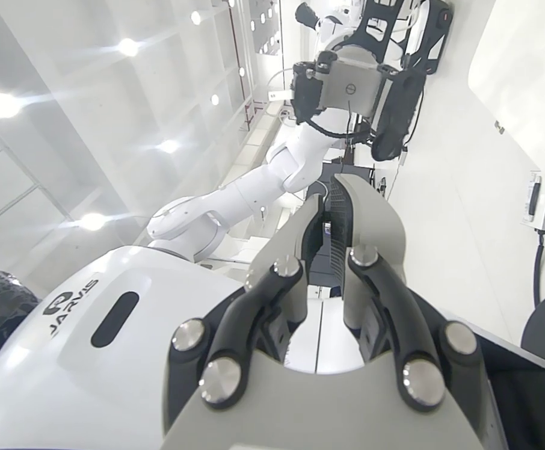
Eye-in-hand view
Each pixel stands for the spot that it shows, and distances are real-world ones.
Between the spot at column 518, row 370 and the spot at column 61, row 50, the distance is 18.8 feet.
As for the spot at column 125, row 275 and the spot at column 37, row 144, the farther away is the spot at column 37, row 144.
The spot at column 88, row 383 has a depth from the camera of 1.2 feet.
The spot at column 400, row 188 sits 11.3 feet from the camera.
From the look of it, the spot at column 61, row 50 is 13.7 feet from the camera.
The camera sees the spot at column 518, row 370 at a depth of 1.6 feet.
